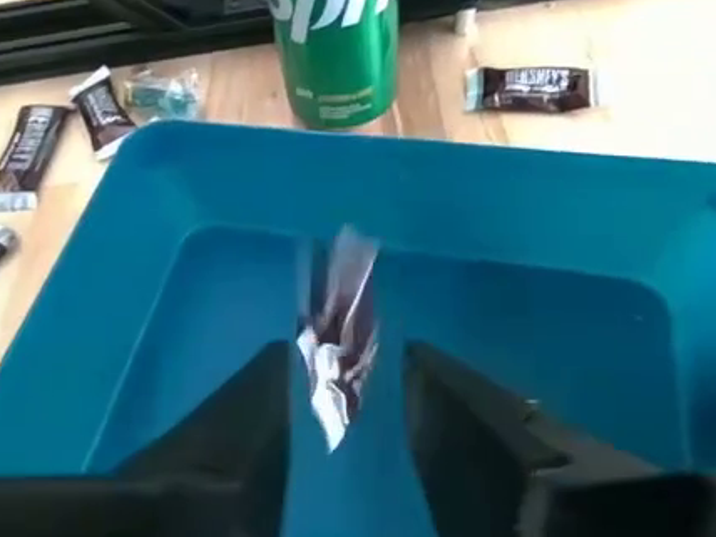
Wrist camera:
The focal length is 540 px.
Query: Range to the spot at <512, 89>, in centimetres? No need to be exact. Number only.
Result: 32
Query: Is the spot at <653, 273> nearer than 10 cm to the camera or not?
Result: No
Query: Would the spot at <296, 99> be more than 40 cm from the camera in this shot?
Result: No
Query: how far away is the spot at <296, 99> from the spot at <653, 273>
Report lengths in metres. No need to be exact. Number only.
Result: 0.19
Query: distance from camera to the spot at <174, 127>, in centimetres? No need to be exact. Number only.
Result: 24
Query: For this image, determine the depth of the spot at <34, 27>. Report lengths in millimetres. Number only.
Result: 386
